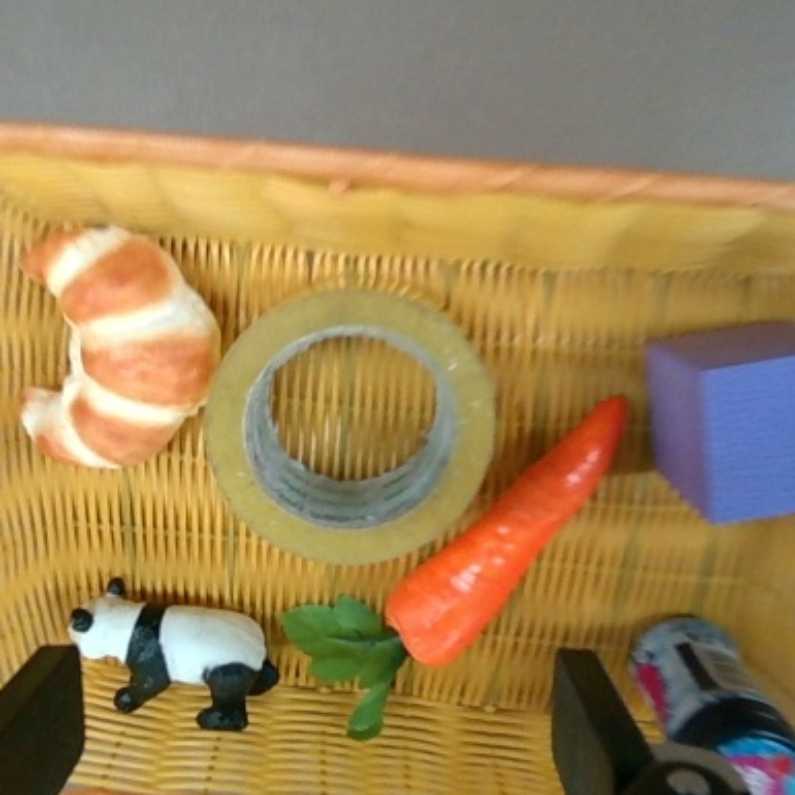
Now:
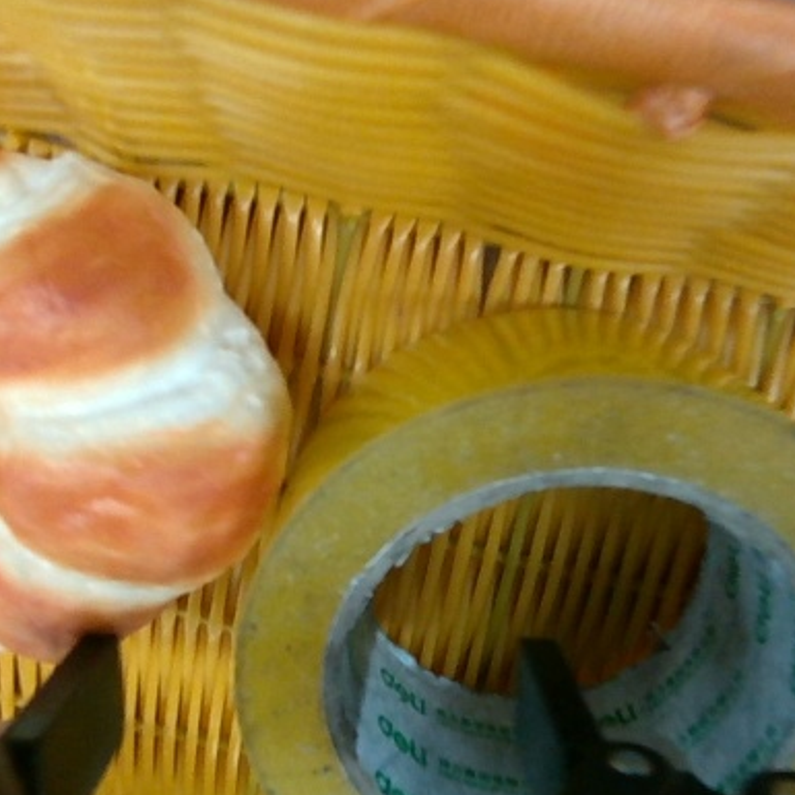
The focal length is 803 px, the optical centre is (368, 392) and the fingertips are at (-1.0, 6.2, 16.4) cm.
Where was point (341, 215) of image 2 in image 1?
[237, 246]
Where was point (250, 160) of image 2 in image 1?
[192, 226]
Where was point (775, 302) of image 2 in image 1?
[443, 262]
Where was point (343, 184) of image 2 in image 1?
[235, 232]
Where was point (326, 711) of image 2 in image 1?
[247, 455]
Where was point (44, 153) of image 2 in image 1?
[102, 228]
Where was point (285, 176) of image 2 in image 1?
[208, 232]
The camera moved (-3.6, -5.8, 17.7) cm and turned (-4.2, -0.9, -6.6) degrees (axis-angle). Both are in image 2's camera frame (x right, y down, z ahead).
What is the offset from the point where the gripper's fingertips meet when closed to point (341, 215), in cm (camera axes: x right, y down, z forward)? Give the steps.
Match in image 1: (237, 246)
Lens distortion: small
With the camera's turn undone = (237, 246) rotated by (4.2, 0.9, 6.6) degrees = (269, 171)
Parallax in x = 269 - 341 = -72 px
Pixels from centre = 269 - 368 = -99 px
Depth = (focal length × move right - pixels from centre × move ahead) / parallax = (803 × (-3.6) - (-99) × 17.7) / (-72) = (-2890.8 - (-1752.3)) / (-72) = -1138.5 / (-72) = 15.8 cm
Right of the camera = (x - centre x) × depth / focal length = (341 - 368) × 15.8 / 803 = -0.5 cm
Down from the camera = (y - centre y) × depth / focal length = (215 - 392) × 15.8 / 803 = -3.5 cm
Offset = (right, down, depth) - fingertips = (-0.5, -3.5, 15.8) - (-1.0, 6.2, 16.4) = (0.5, -9.7, -0.6) cm
Between the fingers? no
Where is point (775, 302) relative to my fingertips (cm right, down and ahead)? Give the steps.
Match in image 1: (443, 262)
Lens distortion: small
With the camera's turn undone = (443, 262) rotated by (4.2, 0.9, 6.6) degrees = (475, 211)
Parallax in x = 475 - 775 = -300 px
Pixels from centre = 475 - 368 = 107 px
Depth = (focal length × move right - pixels from centre × move ahead) / parallax = (803 × (-3.6) - 107 × 17.7) / (-300) = (-2890.8 - 1893.9) / (-300) = -4784.7 / (-300) = 15.9 cm
Right of the camera = (x - centre x) × depth / focal length = (775 - 368) × 15.9 / 803 = 8.1 cm
Down from the camera = (y - centre y) × depth / focal length = (302 - 392) × 15.9 / 803 = -1.8 cm
Offset = (right, down, depth) - fingertips = (8.1, -1.8, 15.9) - (-1.0, 6.2, 16.4) = (9.1, -8.0, -0.5) cm
Between the fingers? no
